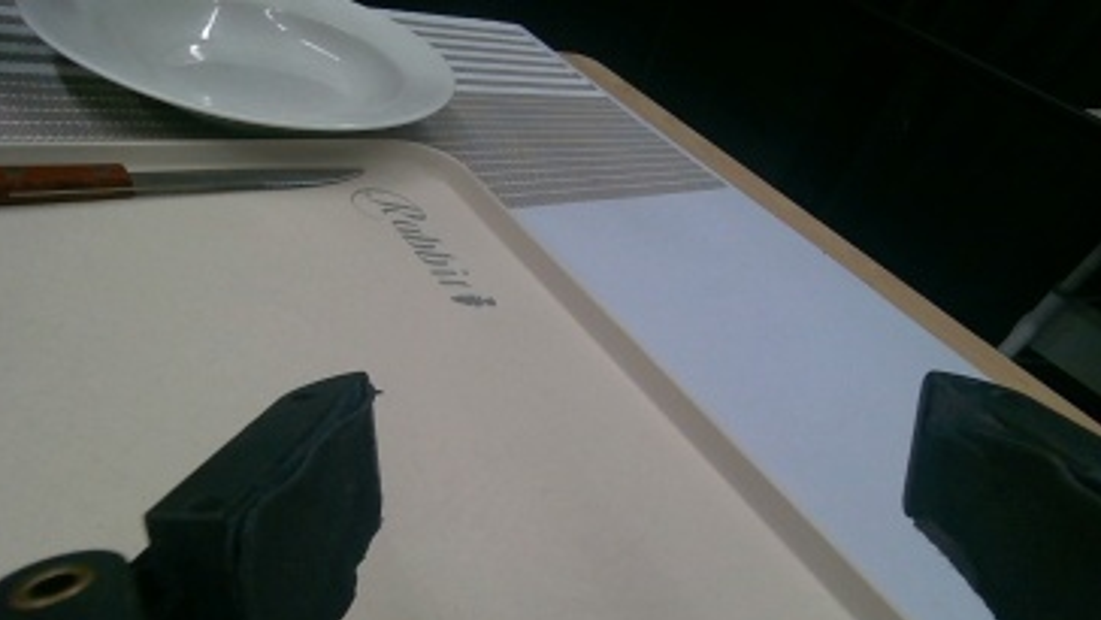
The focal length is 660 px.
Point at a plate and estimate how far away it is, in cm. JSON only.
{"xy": [282, 65], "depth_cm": 40.0}
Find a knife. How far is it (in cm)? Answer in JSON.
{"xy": [62, 182], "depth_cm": 25.3}
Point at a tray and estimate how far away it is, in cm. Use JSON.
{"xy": [603, 585], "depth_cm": 20.7}
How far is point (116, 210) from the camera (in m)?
0.262
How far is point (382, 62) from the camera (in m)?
0.412
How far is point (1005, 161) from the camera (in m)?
1.422
